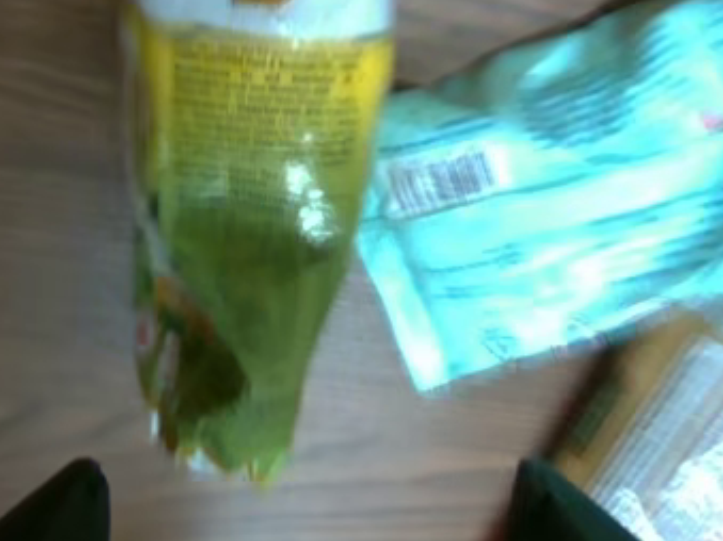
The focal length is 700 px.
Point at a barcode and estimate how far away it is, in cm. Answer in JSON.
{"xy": [434, 186], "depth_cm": 16.4}
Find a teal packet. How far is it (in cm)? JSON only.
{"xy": [666, 158], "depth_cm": 14.9}
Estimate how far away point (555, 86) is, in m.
0.16
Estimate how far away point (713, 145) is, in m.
0.14
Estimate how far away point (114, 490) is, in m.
0.25
